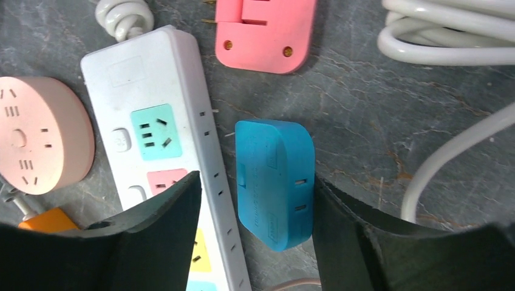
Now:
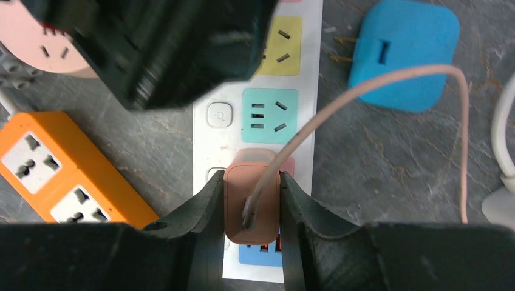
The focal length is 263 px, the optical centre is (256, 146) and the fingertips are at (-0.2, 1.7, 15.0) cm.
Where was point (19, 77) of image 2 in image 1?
[21, 192]
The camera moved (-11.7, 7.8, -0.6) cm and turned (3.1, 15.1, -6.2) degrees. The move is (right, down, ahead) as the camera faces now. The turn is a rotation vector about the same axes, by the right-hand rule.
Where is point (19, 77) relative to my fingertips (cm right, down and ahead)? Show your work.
Match in image 1: (21, 192)
Lens distortion: small
With the camera's turn undone = (21, 192) rotated by (-3.1, -15.1, 6.2) degrees = (-158, 186)
Shift in x = -158 − 19 = -177 px
Pixels from centre = -158 − 256 = -414 px
Depth = (focal length × move right − pixels from centre × move ahead) ÷ shift = (263 × (-11.7) − (-414) × (-0.6)) ÷ (-177) = (-3077.1 − 248.4) ÷ (-177) = -3325.5 ÷ (-177) = 18.8 cm
Right of the camera ≈ -17.1 cm
Down from the camera ≈ -5.0 cm
From the fingertips = (right, down, depth) − fingertips = (-17.1, -5.0, 18.8) − (-0.2, 1.7, 15.0) = (-16.9, -6.7, 3.8) cm
Would closing now pinch that exact spot? no
